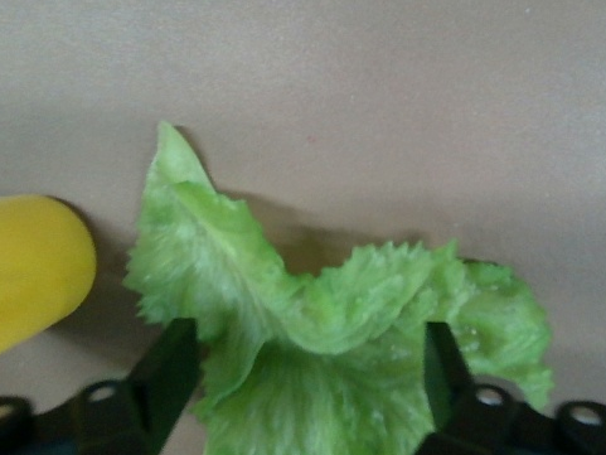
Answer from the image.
[INFO] lateral move to align with the yellow bottle (mm; count right as positive): -86
[INFO] gripper-frame up/down to the yellow bottle (mm; positive means down): -35
[INFO] the lettuce vertical offset from gripper line, gripper frame (mm; positive means down): +3
